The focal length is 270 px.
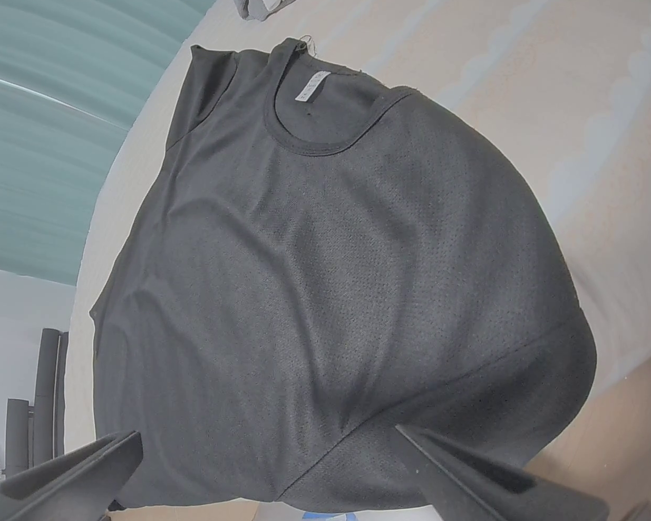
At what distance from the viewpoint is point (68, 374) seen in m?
0.58

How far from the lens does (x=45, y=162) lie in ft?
3.55

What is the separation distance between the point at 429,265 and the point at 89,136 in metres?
1.89

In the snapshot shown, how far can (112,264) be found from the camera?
1.559ft

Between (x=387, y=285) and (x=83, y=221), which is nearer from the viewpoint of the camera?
(x=387, y=285)

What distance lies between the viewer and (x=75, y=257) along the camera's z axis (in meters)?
1.66

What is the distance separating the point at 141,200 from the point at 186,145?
0.20 m

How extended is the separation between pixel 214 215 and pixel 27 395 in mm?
2475

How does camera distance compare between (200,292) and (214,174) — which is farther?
(214,174)

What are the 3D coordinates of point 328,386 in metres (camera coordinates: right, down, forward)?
(0.003, 0.062, 0.127)

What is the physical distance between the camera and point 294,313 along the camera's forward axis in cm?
15.3

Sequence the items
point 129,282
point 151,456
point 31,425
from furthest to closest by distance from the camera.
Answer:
point 31,425 > point 129,282 > point 151,456

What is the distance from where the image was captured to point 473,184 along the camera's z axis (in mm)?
117

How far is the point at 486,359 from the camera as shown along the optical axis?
3.65 inches

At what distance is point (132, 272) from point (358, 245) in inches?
14.37

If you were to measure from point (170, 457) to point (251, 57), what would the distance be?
1.436 ft

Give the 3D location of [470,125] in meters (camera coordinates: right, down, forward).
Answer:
(0.077, -0.069, 0.132)

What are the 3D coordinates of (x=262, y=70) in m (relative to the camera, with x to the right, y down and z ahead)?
(-0.056, -0.202, 0.257)

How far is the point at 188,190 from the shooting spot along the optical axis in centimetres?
29.2

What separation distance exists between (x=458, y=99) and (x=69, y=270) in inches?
108.65

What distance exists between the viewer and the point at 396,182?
141mm

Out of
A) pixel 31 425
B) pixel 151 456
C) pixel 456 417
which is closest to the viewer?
pixel 456 417
